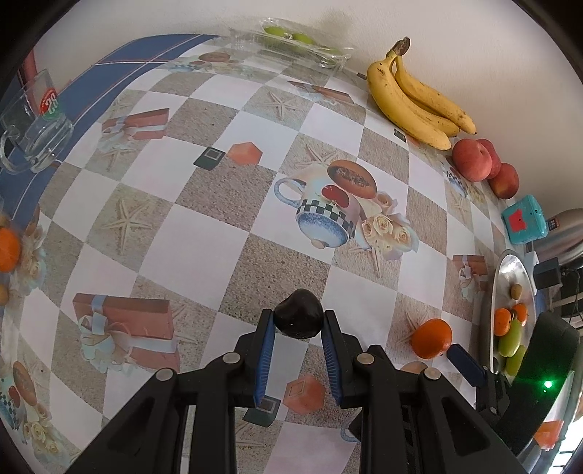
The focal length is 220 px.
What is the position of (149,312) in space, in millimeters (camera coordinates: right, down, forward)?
(-101, 39, 128)

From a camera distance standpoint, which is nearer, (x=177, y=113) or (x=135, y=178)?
(x=135, y=178)

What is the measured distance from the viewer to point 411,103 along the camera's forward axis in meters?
0.251

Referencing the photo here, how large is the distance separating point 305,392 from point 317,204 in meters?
0.148

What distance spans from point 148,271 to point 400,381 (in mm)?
164

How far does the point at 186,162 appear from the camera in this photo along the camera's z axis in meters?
0.166

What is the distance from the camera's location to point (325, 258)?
0.569 feet

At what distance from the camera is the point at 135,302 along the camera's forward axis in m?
0.127

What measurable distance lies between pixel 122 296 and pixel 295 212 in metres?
0.150

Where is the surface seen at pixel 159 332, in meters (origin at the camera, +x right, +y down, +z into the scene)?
(-0.093, 0.052, 0.126)

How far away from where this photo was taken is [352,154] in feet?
0.699

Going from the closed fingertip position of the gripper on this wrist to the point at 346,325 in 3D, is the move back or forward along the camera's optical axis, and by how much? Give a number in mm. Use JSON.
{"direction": "forward", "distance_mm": 31}

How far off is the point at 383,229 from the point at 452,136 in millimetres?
265

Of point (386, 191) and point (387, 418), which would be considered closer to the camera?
point (387, 418)

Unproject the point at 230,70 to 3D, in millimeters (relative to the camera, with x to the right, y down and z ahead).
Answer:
(-88, -252, 215)

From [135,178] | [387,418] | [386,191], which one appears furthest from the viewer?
[386,191]

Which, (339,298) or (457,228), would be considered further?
(457,228)

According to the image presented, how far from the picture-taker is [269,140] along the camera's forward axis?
0.193 meters

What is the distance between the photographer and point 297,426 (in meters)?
0.128

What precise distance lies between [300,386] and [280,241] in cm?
10.8

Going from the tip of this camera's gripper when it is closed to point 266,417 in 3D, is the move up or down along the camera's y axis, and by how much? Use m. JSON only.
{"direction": "down", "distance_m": 0.077}

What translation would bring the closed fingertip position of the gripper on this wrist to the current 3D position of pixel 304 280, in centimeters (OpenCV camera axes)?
(0.7, -1.7, 3.3)

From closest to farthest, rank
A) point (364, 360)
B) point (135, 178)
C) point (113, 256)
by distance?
point (364, 360), point (113, 256), point (135, 178)

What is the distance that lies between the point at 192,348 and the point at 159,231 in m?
0.089

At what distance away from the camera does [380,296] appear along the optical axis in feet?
0.578

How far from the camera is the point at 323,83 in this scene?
0.838ft

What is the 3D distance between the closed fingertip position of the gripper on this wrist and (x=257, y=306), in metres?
0.032
